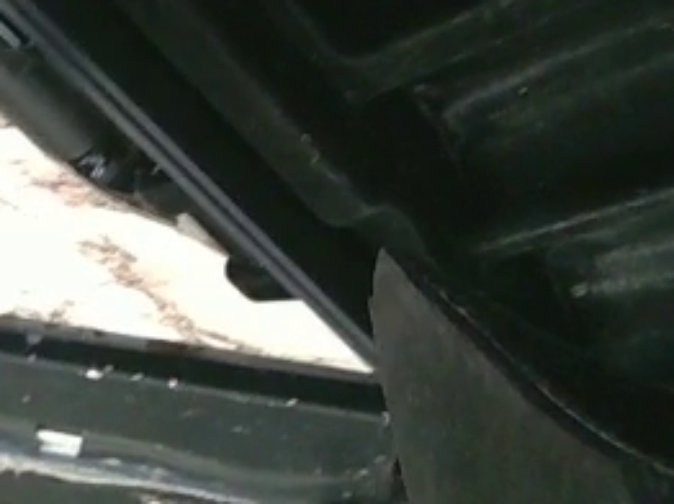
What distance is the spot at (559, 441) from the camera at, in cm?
8.4
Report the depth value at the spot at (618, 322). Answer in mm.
222
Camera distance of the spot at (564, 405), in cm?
9.2
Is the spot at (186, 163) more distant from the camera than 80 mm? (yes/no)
Yes
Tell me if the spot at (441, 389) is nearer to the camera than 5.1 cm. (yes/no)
No
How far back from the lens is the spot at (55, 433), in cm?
35.8
